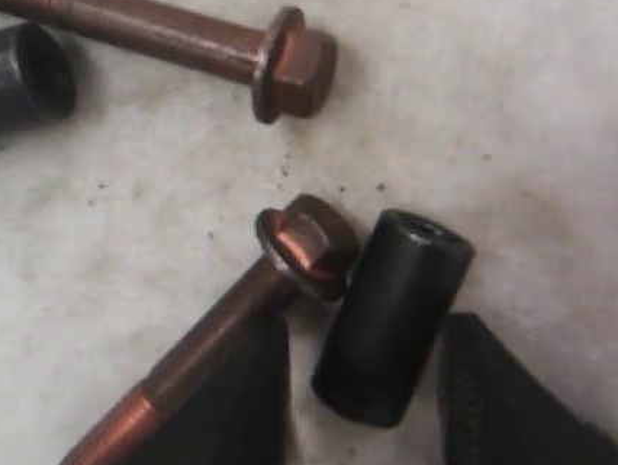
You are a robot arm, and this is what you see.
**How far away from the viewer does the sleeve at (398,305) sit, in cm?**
11.7 cm from the camera.

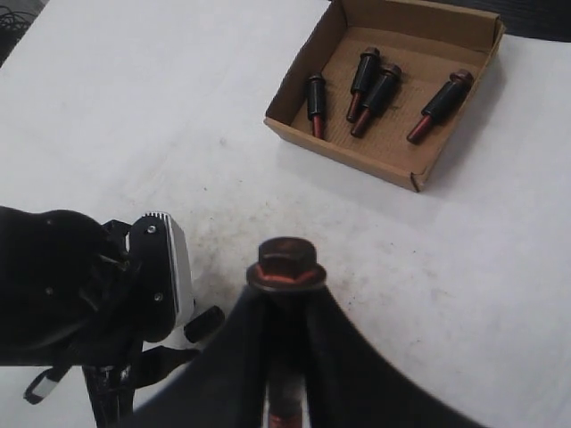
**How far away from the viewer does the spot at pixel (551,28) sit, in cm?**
37.3 cm from the camera.

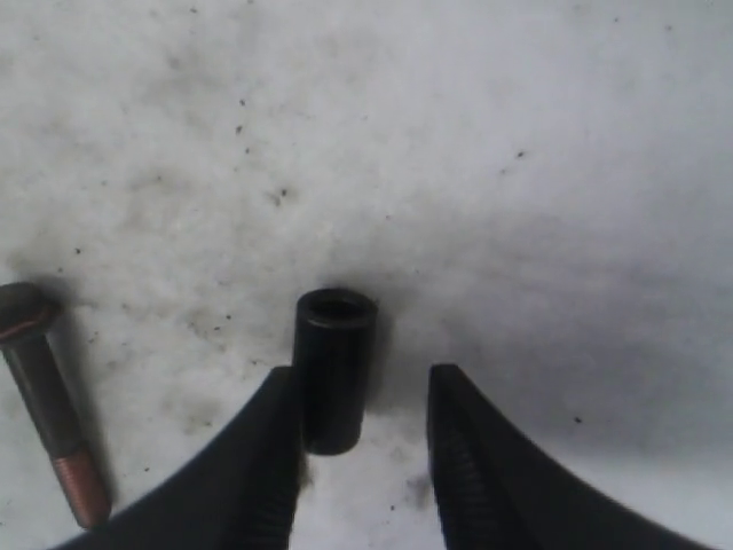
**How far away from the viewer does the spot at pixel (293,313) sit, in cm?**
13.3 cm from the camera.

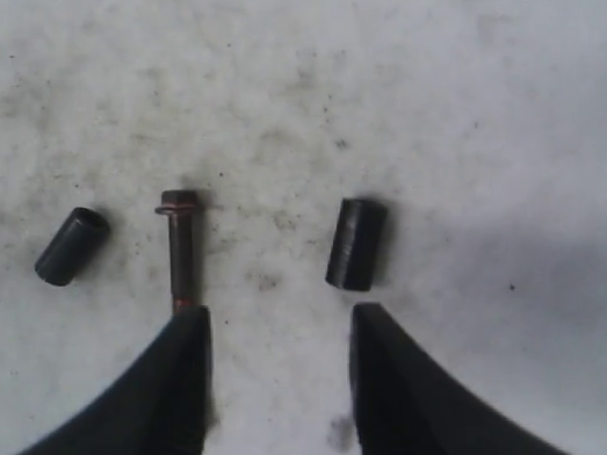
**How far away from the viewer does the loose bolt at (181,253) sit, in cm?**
24.0 cm from the camera.

